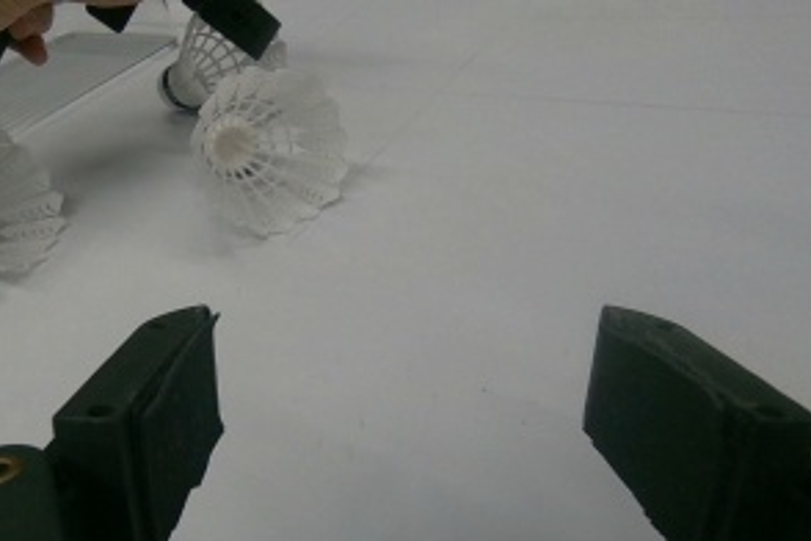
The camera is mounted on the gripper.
[request] The shuttlecock at pixel x=268, y=131: how wide?
[reply] 5.6 centimetres
[request] Depth estimate for the shuttlecock at pixel x=268, y=131, please.
[reply] 23.6 centimetres
